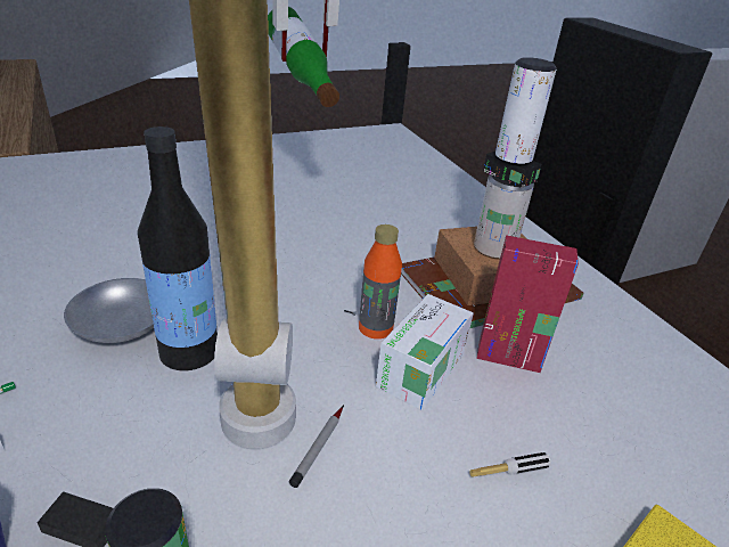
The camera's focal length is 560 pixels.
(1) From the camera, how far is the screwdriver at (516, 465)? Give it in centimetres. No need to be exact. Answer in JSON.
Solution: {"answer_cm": 61}
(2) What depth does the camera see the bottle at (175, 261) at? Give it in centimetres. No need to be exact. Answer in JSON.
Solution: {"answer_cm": 62}
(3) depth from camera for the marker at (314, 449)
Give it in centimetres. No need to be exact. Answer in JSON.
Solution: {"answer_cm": 61}
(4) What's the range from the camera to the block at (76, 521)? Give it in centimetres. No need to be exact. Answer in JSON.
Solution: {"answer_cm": 52}
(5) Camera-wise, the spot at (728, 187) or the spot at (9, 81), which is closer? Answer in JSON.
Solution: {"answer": "spot at (9, 81)"}
